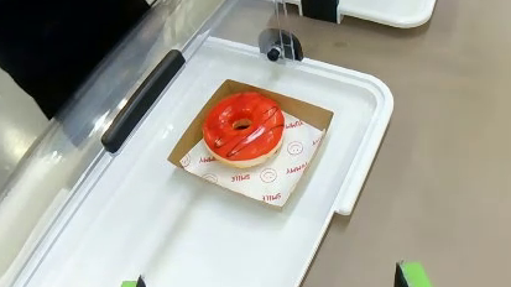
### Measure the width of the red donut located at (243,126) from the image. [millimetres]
90

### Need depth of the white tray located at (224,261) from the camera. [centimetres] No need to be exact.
44

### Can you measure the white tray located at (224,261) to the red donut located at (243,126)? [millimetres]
149

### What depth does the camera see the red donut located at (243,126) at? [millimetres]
495

